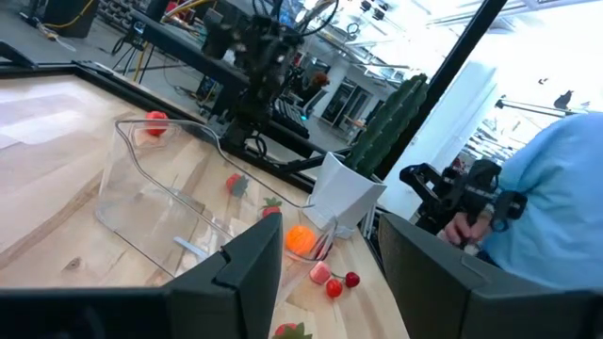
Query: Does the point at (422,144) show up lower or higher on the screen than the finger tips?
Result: The point at (422,144) is higher in the image.
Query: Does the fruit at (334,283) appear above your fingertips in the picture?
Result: No.
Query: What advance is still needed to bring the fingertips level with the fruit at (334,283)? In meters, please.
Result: Along the gripper's pointing direction, the fruit at (334,283) lies ahead of the fingertips by 0.22 m.
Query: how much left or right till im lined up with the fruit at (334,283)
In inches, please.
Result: The lateral offset of the fruit at (334,283) from the gripper fingertips is 1 in right.
